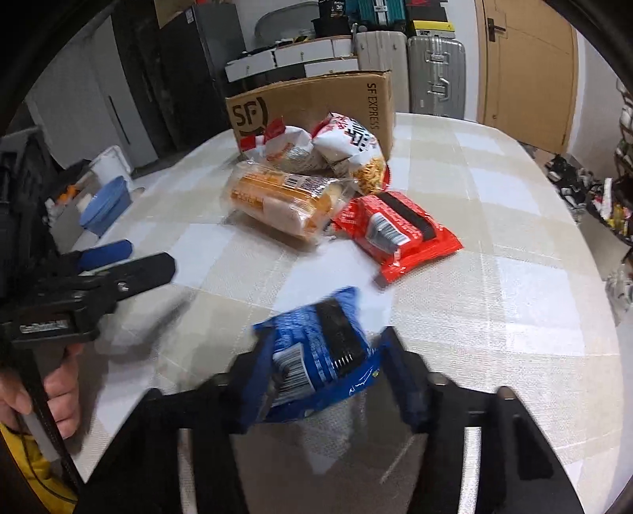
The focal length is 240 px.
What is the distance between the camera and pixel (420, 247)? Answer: 160 millimeters
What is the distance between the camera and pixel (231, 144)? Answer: 456 millimeters
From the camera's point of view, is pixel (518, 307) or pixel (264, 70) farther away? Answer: pixel (264, 70)
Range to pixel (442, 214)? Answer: 213 millimeters
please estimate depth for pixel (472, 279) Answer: 165 millimeters
